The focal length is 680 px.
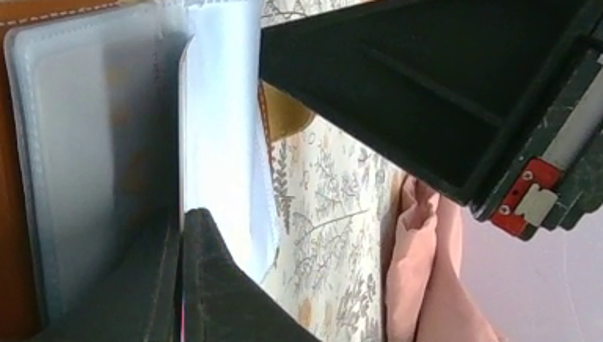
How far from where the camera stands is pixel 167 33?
0.473 feet

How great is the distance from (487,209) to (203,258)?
0.311ft

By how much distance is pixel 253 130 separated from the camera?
200mm

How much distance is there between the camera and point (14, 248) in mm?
102

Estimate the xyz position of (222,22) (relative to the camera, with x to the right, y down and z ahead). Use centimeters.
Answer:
(-2.1, -3.8, 17.1)

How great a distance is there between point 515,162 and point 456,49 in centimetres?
3.7

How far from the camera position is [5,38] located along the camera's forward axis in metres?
0.096

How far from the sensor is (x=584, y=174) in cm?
17.4

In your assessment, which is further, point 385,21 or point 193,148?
point 385,21

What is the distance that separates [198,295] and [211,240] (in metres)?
0.026

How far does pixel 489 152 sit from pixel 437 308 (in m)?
0.346

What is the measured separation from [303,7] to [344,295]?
6.71 inches

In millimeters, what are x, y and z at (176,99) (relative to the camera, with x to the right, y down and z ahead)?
(-28, -16, 150)

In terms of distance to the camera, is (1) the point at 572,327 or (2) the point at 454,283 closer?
(2) the point at 454,283

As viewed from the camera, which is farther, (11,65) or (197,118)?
(197,118)

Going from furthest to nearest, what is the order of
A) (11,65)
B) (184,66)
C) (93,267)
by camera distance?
(184,66) → (93,267) → (11,65)

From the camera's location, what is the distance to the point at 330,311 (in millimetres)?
360

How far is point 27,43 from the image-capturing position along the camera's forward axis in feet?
0.320

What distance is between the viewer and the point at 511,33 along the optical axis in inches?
7.45

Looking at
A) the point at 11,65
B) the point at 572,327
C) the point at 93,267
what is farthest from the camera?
the point at 572,327

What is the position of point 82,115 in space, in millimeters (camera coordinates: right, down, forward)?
(-38, -10, 114)

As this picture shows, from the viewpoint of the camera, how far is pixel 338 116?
0.667 feet

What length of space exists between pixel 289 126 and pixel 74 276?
14.2cm
